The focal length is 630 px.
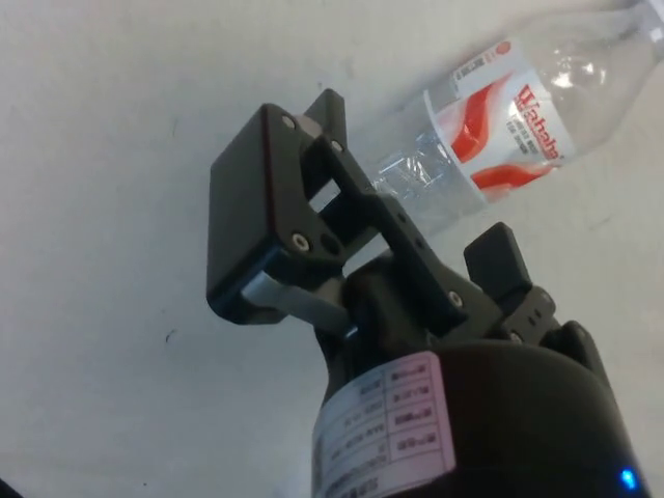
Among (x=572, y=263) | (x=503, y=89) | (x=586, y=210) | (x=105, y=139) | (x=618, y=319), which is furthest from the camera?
(x=618, y=319)

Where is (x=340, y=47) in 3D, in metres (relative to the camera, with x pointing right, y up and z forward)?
(0.003, 0.106, 0.316)

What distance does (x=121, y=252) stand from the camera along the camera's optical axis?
402 mm

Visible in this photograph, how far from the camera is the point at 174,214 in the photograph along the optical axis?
1.255 feet

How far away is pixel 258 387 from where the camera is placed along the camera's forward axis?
499 millimetres

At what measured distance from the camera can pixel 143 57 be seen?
0.317 metres

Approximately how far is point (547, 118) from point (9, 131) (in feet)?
0.904

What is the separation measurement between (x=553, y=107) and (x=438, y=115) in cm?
5.0

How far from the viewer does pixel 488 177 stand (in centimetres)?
29.6

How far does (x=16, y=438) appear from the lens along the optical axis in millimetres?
537

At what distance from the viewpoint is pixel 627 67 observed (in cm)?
27.9

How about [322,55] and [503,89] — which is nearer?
[503,89]

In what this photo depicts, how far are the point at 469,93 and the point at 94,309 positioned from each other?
0.959 ft

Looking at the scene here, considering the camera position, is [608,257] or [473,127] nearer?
[473,127]

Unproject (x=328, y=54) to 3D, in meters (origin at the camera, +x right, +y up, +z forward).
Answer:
(-0.003, 0.104, 0.318)

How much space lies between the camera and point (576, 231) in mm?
399

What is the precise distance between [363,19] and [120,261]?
0.217 m

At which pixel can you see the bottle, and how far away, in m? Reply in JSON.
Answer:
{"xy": [496, 134], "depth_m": 0.282}
